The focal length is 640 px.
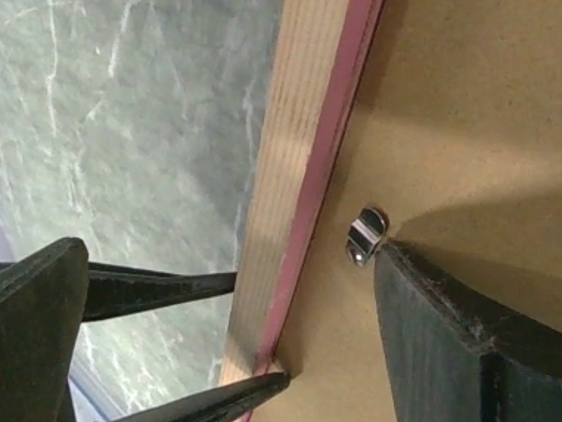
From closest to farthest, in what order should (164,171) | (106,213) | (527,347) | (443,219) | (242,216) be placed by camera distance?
(527,347)
(443,219)
(242,216)
(164,171)
(106,213)

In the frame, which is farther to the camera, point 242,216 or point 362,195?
point 242,216

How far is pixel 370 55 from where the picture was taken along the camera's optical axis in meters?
0.12

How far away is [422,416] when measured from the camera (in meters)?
0.11

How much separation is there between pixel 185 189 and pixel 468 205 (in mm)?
144

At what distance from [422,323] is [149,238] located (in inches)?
8.37

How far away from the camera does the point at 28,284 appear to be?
0.11 meters

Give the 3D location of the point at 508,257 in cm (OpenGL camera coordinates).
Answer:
(4.3, -0.9, -12.4)

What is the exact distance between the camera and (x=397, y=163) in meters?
0.13

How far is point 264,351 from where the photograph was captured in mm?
220

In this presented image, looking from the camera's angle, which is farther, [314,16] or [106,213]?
[106,213]

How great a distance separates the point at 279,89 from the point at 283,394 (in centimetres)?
13.3

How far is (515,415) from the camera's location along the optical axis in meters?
0.07

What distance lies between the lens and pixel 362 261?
159mm

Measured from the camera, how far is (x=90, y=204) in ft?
1.15

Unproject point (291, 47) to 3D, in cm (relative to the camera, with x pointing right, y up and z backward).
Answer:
(0.2, 3.3, -12.9)

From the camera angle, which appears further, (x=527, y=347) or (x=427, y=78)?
(x=427, y=78)

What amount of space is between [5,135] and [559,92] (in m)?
0.39

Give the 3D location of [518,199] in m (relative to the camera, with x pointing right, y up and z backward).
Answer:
(0.042, 0.002, -0.115)

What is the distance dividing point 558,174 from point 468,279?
1.37 inches

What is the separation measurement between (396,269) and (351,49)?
4.4 centimetres

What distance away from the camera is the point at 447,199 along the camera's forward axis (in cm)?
12.8

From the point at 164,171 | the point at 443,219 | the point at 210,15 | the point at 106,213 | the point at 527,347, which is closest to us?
the point at 527,347
